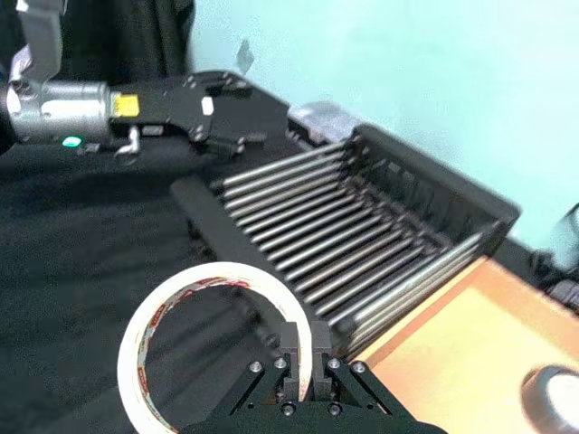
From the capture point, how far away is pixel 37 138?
0.329 metres

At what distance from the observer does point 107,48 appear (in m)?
0.913

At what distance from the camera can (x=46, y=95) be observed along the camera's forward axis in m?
0.317

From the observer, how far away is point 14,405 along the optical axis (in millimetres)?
262

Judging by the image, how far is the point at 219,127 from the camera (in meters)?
0.630

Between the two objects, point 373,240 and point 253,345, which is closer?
point 253,345

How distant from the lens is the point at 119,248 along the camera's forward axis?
39.2 centimetres

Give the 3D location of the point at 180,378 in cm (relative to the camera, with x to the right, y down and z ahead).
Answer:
(-9.0, 12.6, 28.5)

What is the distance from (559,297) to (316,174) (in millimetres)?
289

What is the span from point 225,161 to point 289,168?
0.158 metres

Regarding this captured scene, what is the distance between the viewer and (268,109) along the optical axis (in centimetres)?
69.8

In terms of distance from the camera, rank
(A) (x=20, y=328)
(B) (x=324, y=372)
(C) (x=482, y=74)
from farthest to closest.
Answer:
1. (C) (x=482, y=74)
2. (A) (x=20, y=328)
3. (B) (x=324, y=372)

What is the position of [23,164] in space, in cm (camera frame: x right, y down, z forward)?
(-38.3, -8.3, 50.4)

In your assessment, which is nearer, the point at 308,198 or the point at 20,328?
the point at 20,328

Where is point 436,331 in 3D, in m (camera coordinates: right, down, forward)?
(0.136, 0.103, 0.333)

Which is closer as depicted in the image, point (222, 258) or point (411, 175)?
point (222, 258)

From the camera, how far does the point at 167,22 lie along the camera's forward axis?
91.1 centimetres

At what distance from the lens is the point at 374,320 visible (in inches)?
10.59

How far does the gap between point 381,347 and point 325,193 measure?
24.0 centimetres

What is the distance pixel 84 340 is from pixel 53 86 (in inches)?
9.03

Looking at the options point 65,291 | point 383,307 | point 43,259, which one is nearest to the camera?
point 383,307

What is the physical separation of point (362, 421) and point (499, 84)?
0.413 m

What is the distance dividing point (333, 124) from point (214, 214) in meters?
0.314
